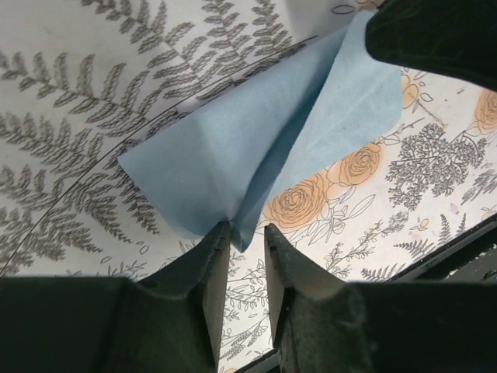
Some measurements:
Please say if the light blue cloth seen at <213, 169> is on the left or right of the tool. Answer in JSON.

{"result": "left"}

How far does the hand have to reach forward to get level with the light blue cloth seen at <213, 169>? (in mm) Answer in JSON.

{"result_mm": 10}

